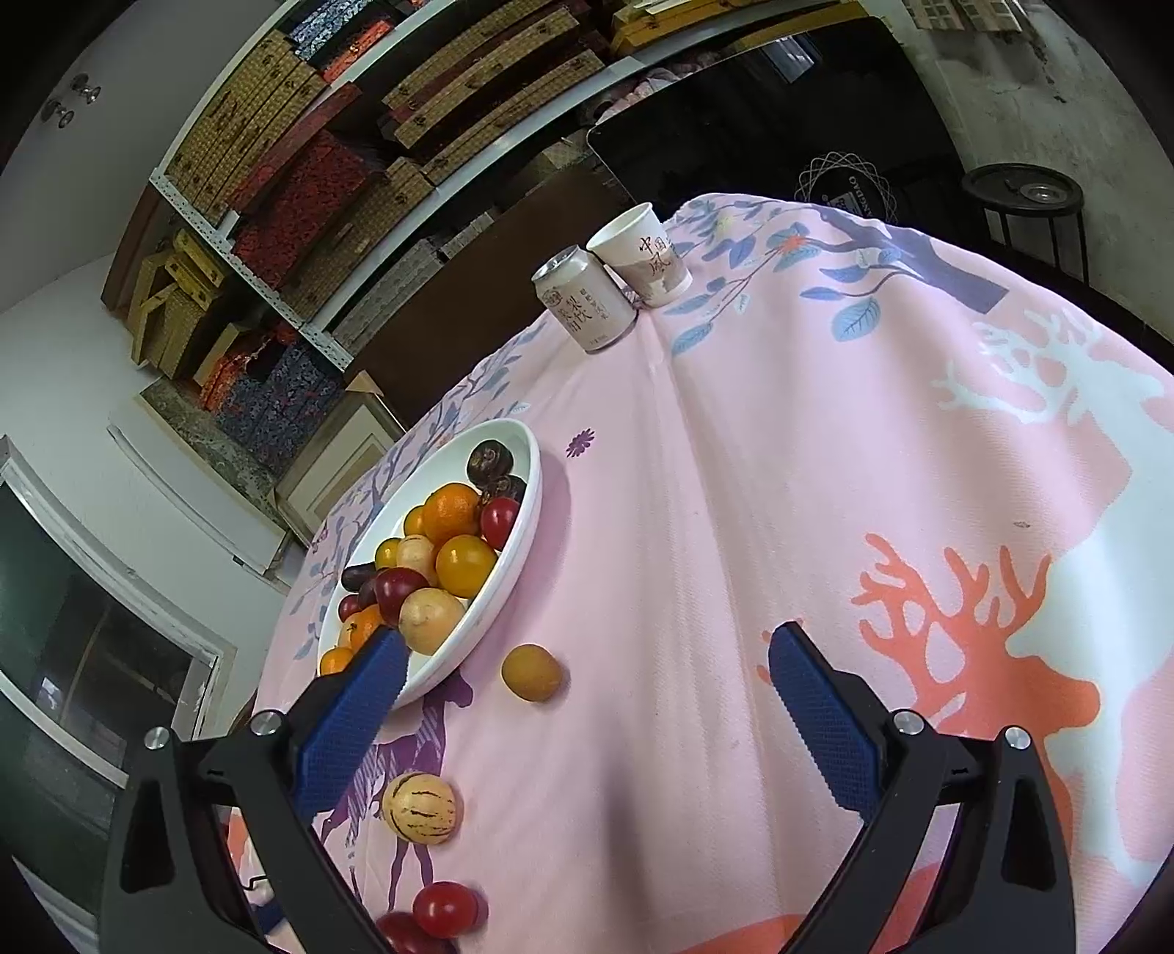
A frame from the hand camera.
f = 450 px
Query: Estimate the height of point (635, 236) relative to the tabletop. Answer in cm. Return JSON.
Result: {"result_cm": 6.7}
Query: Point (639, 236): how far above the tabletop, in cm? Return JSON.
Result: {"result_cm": 6.4}
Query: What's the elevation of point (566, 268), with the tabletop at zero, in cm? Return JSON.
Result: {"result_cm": 8.1}
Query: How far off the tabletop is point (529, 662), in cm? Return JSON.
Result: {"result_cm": 2.0}
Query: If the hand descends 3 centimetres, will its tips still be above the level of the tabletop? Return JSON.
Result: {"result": true}
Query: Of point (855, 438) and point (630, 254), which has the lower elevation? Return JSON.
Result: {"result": "point (855, 438)"}
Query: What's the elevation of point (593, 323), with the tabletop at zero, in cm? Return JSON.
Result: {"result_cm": 2.7}
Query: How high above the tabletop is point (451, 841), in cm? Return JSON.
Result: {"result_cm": 0.0}
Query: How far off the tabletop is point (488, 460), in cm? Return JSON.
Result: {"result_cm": 3.2}
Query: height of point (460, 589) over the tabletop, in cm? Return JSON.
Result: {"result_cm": 3.3}
